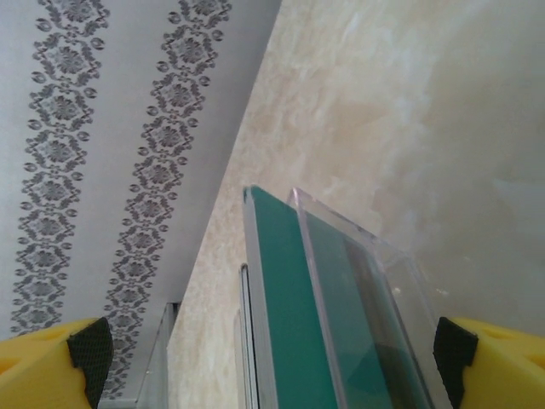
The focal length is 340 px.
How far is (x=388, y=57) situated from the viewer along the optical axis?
6.74 inches

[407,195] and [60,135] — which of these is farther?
[60,135]

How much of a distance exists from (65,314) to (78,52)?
415 millimetres

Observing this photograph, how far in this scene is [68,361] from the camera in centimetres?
7.5

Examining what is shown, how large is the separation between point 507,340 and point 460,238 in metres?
0.05

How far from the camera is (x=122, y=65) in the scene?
16.36 inches

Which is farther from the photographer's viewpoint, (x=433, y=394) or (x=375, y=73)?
(x=375, y=73)

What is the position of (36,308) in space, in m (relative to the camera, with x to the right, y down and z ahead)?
(-0.382, 0.161, 0.535)

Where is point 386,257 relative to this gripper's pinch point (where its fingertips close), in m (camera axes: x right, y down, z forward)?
(0.049, -0.014, 0.053)

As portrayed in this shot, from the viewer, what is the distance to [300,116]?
0.835 ft

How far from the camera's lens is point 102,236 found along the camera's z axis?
511 mm

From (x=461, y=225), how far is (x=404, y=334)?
4.5 centimetres

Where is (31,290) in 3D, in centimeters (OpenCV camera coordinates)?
(-37.8, 12.8, 51.8)

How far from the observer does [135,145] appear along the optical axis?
0.46m

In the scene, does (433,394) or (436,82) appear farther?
(436,82)

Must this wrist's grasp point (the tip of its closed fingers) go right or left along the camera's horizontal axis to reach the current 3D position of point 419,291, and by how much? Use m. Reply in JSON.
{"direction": "right", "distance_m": 0.055}

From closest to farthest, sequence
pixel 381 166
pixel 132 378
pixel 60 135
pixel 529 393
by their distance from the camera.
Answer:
pixel 529 393 < pixel 381 166 < pixel 60 135 < pixel 132 378

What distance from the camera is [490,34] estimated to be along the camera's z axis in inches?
4.75

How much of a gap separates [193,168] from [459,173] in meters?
0.43

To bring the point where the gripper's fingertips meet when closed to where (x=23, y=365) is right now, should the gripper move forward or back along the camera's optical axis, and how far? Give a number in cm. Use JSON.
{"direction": "back", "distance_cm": 2.7}

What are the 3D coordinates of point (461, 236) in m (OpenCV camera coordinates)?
(0.066, 0.010, 0.116)

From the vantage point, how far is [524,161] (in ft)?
0.33

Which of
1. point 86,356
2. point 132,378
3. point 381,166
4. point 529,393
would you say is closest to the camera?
point 529,393

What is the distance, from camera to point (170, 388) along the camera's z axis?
45.8 cm

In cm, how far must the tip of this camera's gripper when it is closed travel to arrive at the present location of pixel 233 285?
22.6

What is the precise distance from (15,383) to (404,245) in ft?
0.42

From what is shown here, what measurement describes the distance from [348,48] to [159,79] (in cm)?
30.6
